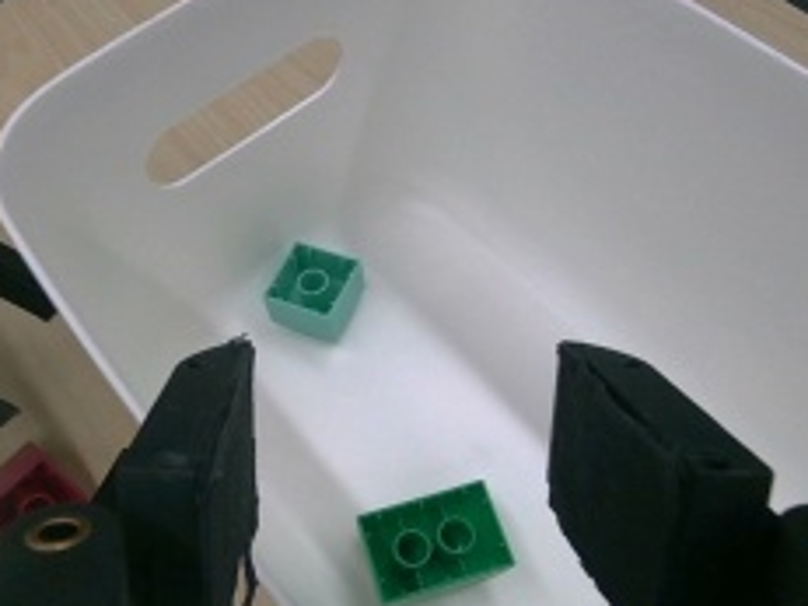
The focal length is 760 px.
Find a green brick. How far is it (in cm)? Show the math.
Position in the image: (316, 288)
Edge pixels: (274, 278), (354, 304)
Size in the image = √((354 - 274)² + (304 - 278)²) = 84 px
Actual size ≈ 3.6 cm
Distance from the camera = focal length · actual size / size in the image = 760 · 3.6 / 84 = 32.6 cm
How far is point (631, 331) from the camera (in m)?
0.31
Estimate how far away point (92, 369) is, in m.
0.33
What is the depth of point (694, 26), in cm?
20.9
